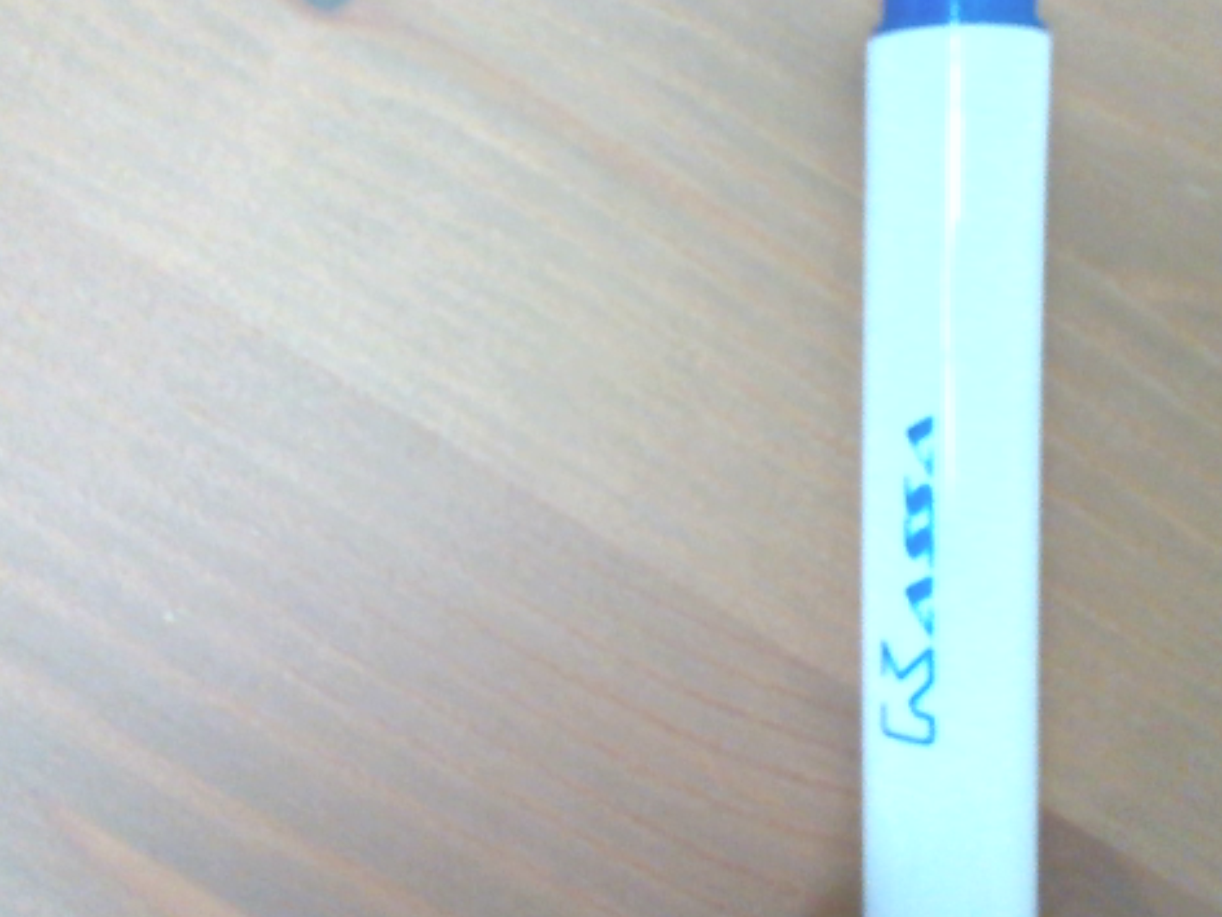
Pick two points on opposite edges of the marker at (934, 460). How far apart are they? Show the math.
True size ≈ 1.5 cm
Endpoints: (864, 460), (1040, 462)
Size in the image = √((1040 - 864)² + (462 - 460)²) = 176 px
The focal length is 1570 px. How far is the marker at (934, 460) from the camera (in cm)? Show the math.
Depth = focal length · true size / size in the image = 1570 · 1.5 / 176 = 13.4 cm
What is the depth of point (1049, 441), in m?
0.15
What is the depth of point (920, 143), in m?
0.13
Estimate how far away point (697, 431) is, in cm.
15.0
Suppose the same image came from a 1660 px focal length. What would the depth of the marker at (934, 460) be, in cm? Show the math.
Depth = focal length · true size / size in the image = 1660 · 1.5 / 176 = 14.1 cm
